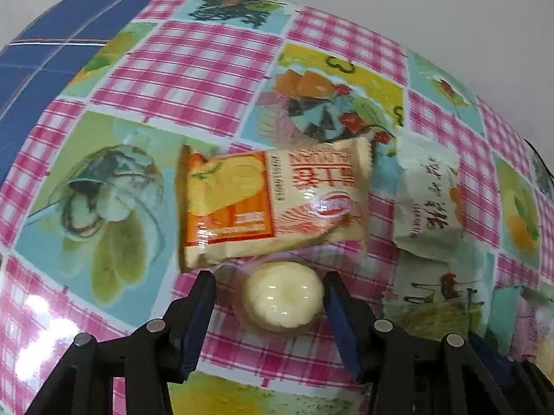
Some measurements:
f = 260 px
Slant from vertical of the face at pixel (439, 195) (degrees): 87
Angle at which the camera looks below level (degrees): 69
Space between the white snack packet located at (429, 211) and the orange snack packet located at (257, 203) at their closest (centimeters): 3
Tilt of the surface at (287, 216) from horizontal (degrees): 15
